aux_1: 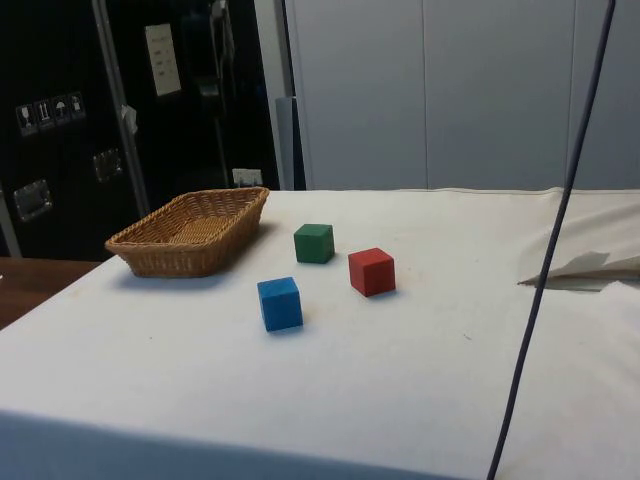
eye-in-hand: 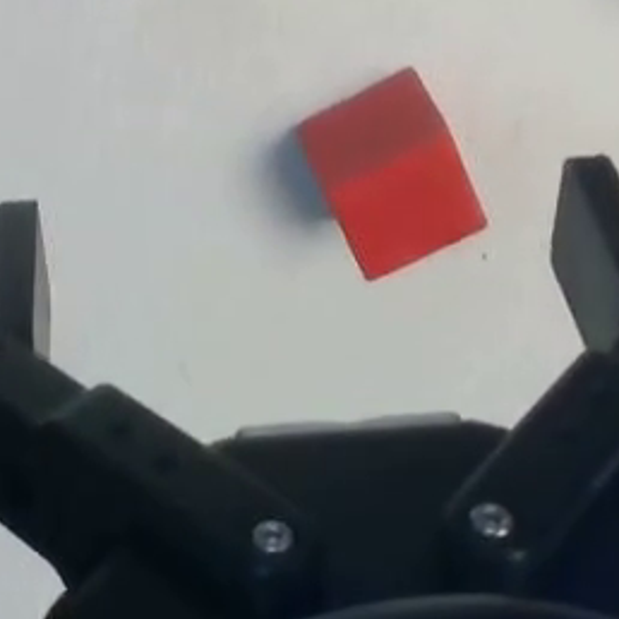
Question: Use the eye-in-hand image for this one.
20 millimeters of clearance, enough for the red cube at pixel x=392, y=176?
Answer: Nope.

